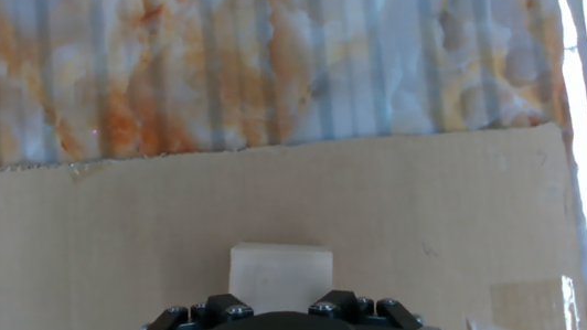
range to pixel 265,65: 37 centimetres
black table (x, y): not found
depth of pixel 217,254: 35 centimetres
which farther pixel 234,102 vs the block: pixel 234,102
